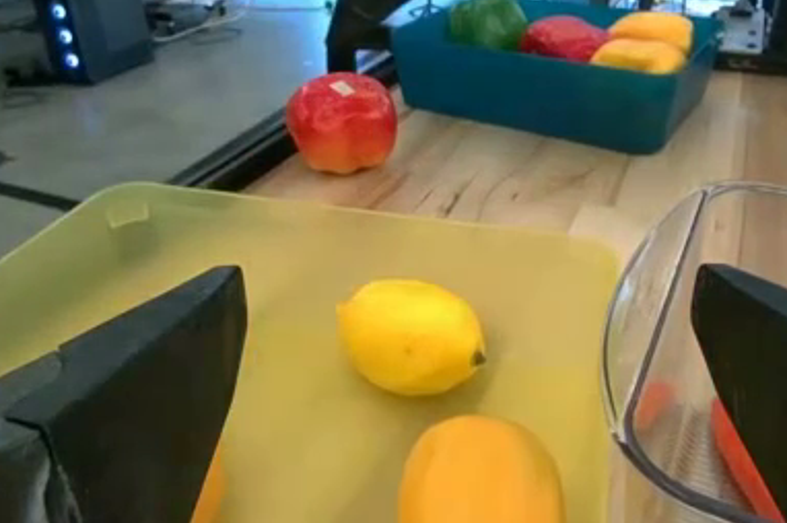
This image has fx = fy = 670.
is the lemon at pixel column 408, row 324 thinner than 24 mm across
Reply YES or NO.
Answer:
NO
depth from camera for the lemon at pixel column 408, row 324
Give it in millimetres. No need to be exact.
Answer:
275
